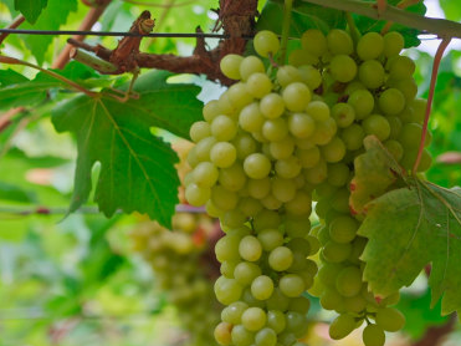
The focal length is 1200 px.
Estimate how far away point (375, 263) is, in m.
0.746
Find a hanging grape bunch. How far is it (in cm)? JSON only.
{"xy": [283, 182], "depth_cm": 75.8}
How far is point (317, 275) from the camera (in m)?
0.794
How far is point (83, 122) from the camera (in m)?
0.941
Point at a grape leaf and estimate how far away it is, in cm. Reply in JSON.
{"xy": [444, 247], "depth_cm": 78.4}
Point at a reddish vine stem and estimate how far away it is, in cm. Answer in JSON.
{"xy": [430, 101], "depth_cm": 78.9}
